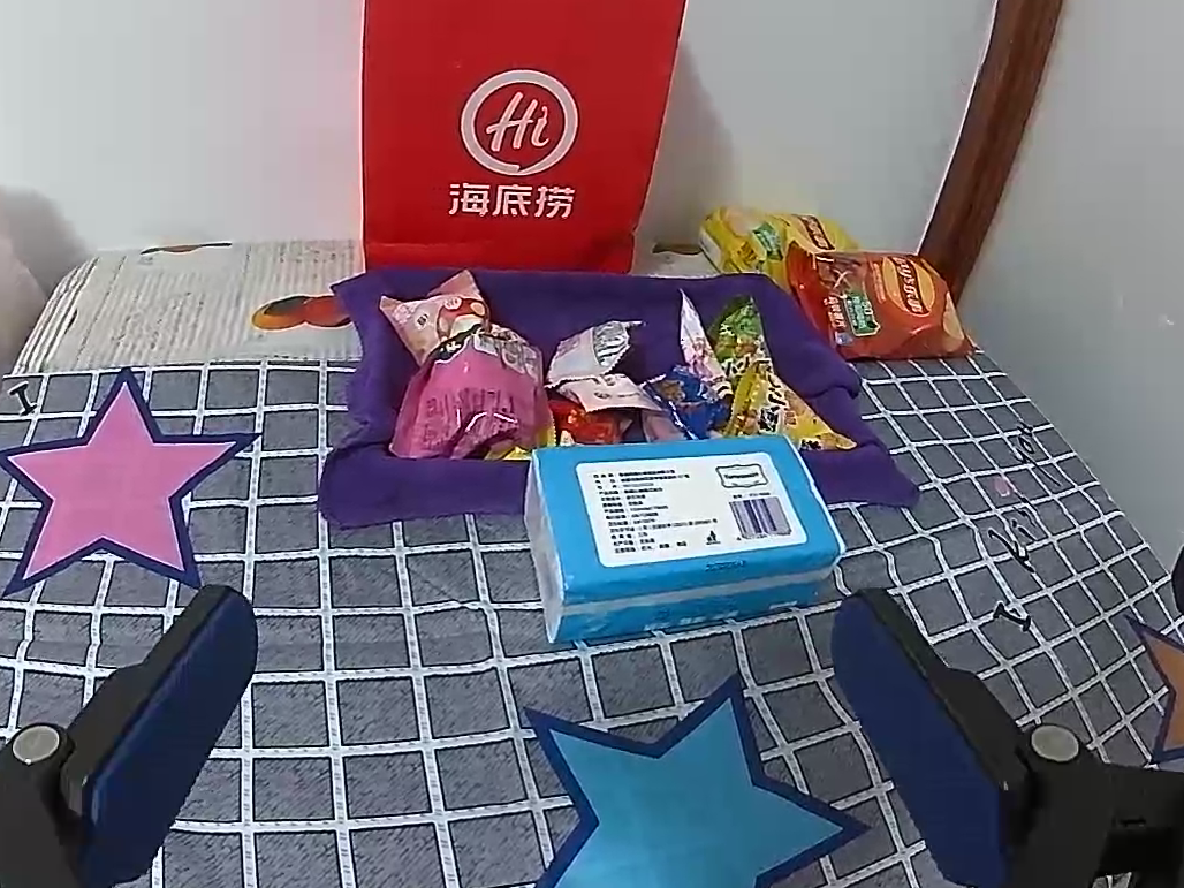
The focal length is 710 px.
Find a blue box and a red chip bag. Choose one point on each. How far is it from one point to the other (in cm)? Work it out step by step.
Blue box: pixel (681, 530), depth ≈ 34.4 cm
Red chip bag: pixel (879, 306), depth ≈ 57.7 cm
Offset across the image ≈ 27.1 cm
Depth offset = 57.7 − 34.4 = 23.3 cm
Total distance = √(offset across the image² + depth offset²) = √(27.1² + 23.3²) = 35.7 cm
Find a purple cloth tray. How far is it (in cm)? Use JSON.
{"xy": [367, 484], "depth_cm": 38.2}
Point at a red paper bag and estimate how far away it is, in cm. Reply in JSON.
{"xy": [514, 73], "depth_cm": 45.9}
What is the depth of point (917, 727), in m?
0.08
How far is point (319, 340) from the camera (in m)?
0.51
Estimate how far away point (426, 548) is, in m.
0.38
